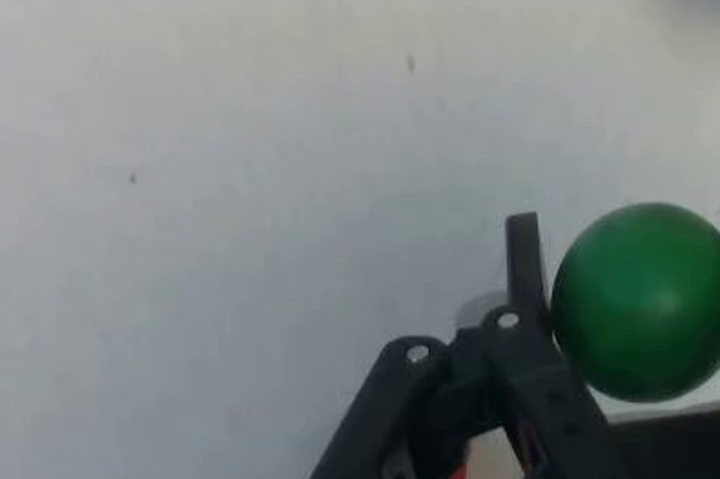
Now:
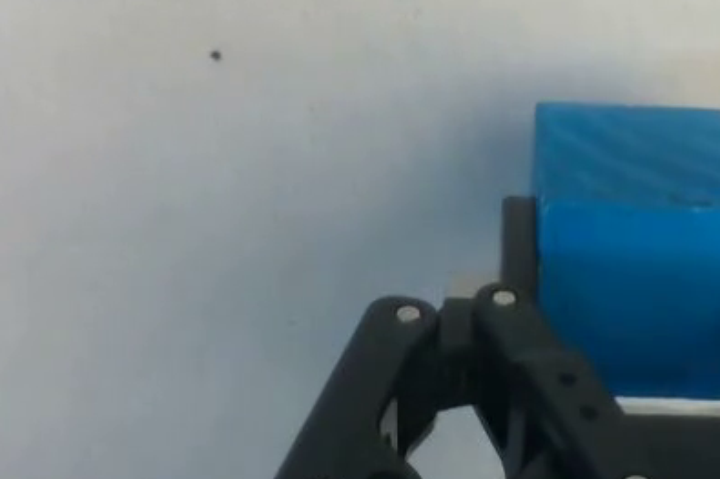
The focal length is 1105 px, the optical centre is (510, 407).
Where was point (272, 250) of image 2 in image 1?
out of view
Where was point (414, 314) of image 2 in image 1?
moved
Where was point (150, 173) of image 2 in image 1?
out of view
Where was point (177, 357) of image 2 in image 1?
out of view
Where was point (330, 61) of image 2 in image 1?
out of view
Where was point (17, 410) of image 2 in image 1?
out of view
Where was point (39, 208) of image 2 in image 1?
out of view
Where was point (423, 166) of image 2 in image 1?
out of view
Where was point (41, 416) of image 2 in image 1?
out of view
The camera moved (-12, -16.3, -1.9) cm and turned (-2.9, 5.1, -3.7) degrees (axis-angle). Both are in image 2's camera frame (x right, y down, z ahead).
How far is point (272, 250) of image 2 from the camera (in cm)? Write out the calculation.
In image 1: out of view, so can't triangulate
Estimated depth: about 33.8 cm
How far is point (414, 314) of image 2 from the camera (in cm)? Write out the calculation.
In image 1: it moved, so can't triangulate
Estimated depth: about 19.2 cm
